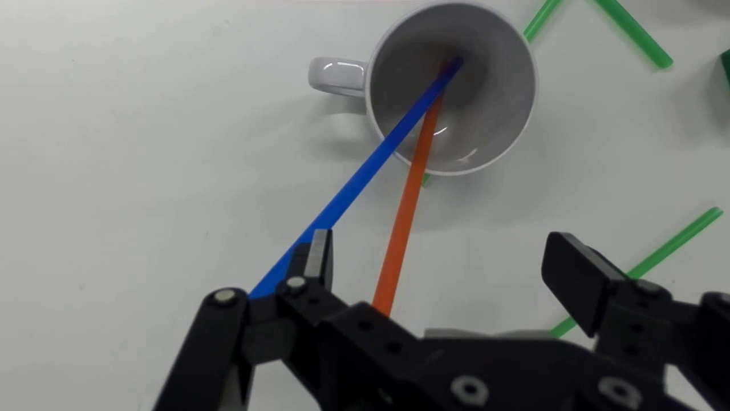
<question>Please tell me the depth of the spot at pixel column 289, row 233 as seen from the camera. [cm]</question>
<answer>Looks like 32.0 cm.</answer>
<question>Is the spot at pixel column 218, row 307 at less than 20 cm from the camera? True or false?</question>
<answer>true</answer>
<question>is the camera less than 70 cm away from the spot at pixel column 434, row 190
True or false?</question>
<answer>true</answer>
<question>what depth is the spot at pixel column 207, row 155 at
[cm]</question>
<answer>I'd estimate 30.6 cm.</answer>
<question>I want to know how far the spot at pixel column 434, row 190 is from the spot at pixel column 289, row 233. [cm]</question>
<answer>About 12.3 cm apart.</answer>
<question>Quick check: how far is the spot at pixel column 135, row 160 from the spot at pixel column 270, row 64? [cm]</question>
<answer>It's about 12.9 cm.</answer>
